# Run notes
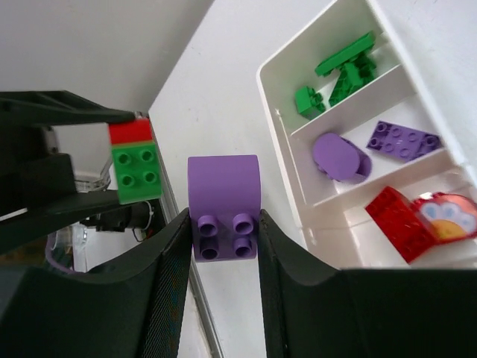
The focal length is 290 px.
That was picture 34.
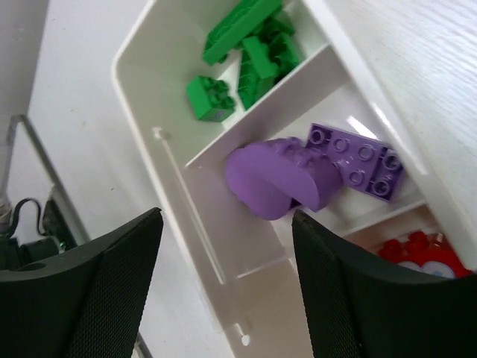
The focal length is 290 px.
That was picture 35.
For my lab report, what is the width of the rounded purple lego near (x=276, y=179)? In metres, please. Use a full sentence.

A gripper closing on the rounded purple lego near (x=276, y=179) needs an opening of about 0.050 m.

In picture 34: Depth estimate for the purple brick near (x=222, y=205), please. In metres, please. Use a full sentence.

Along the camera's viewing axis, the purple brick near (x=222, y=205) is 0.129 m out.

